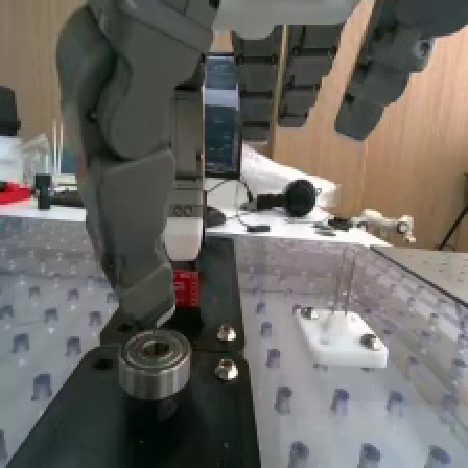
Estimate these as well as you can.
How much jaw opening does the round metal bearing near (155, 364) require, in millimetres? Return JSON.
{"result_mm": 21}
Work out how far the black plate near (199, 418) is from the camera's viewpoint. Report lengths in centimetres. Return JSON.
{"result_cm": 9.5}
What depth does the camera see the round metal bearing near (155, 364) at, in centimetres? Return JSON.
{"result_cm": 9.0}
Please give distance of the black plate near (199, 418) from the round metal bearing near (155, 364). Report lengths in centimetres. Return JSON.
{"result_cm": 2.1}
